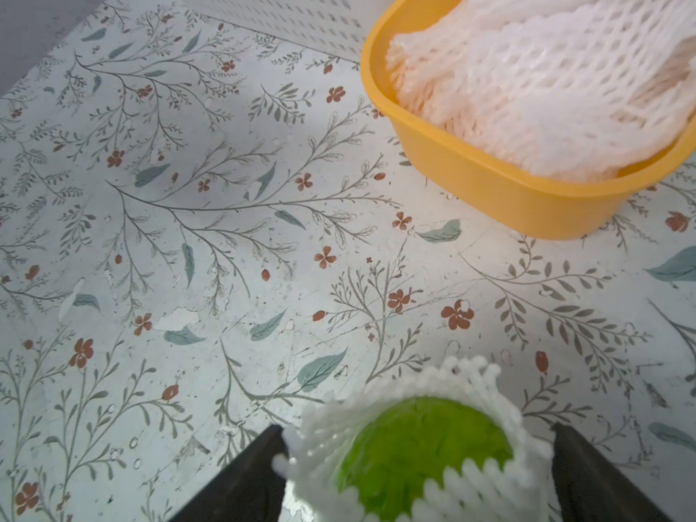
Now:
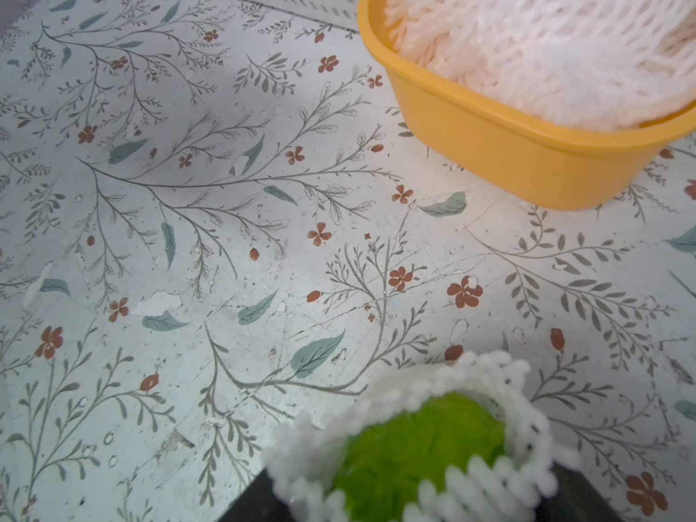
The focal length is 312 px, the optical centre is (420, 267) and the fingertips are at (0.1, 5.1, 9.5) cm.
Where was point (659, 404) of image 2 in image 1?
[634, 425]
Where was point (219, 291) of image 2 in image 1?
[233, 308]
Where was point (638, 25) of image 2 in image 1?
[614, 77]
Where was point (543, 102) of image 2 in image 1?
[523, 153]
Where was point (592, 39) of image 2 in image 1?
[571, 90]
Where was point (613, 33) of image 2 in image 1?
[591, 84]
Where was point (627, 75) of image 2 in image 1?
[600, 128]
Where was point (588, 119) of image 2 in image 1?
[562, 170]
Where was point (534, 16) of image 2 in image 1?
[518, 70]
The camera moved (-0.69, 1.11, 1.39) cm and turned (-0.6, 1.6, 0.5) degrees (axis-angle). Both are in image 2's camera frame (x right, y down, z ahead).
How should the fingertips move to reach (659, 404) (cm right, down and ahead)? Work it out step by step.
Same point in image 1: (634, 425)
Lens distortion: small
Corrected for the turn = (634, 425) rotated by (0.6, -1.6, -0.5) degrees = (622, 416)
Shift in x = 622 - 659 = -37 px
Pixels from centre = 622 - 420 = 202 px
Depth = (focal length * move right - pixels from centre * move ahead) / shift = (312 * (-0.69) - 202 * 1.39) / (-37) = (-215.28 - 280.78) / (-37) = -496.06 / (-37) = 13.4 cm
Right of the camera ~ 10.3 cm
Down from the camera ~ 5.5 cm
From the fingertips = (right, down, depth) - fingertips = (10.3, 5.5, 13.4) - (0.1, 5.1, 9.5) = (10.2, 0.4, 3.9) cm
Would the fingertips close on that exact spot? no
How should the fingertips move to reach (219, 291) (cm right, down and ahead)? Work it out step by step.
Same point in image 1: (233, 308)
Lens distortion: small
Corrected for the turn = (233, 308) rotated by (0.6, -1.6, -0.5) degrees = (222, 307)
Shift in y = 307 - 291 = 16 px
Pixels from centre = 307 - 267 = 40 px
Depth = (focal length * move down - pixels from centre * move ahead) / shift = (312 * 1.11 - 40 * 1.39) / 16 = (346.32 - 55.6) / 16 = 290.72 / 16 = 18.2 cm
Right of the camera = (x - centre x) * depth / focal length = (219 - 420) * 18.2 / 312 = -11.7 cm
Down from the camera = (y - centre y) * depth / focal length = (291 - 267) * 18.2 / 312 = 1.4 cm
From the fingertips = (right, down, depth) - fingertips = (-11.7, 1.4, 18.2) - (0.1, 5.1, 9.5) = (-11.8, -3.7, 8.7) cm
Would the fingertips close on that exact spot? no
